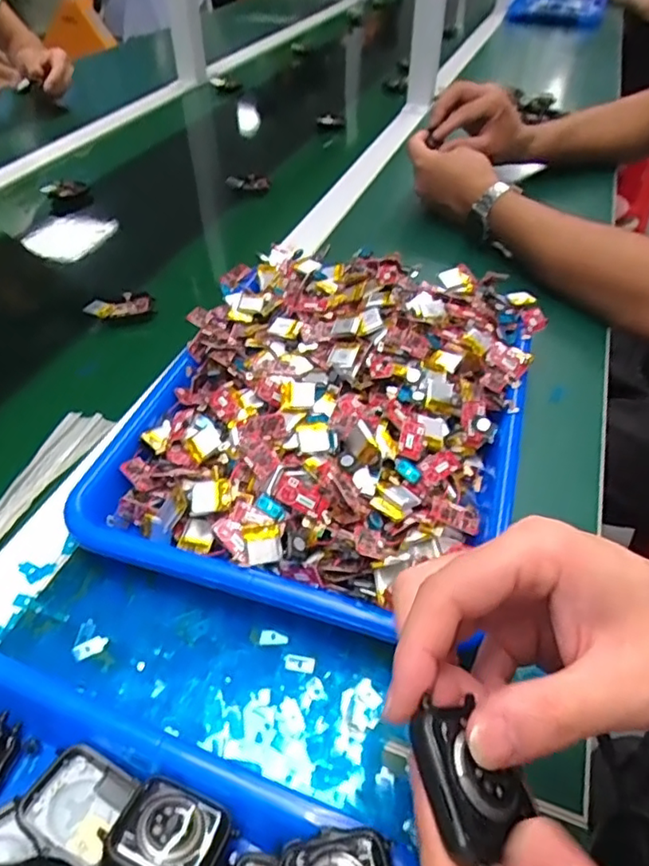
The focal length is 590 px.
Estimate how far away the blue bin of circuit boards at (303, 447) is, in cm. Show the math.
Opposite edges: (141, 407), (510, 517)
Physical size ≈ 27.3 cm
Size in the image = sqrt((510 - 141)^2 + (517 - 407)^2) = 385 px
Distance = focal length * physical size / size in the image = 590 * 27.3 / 385 = 41.8 cm
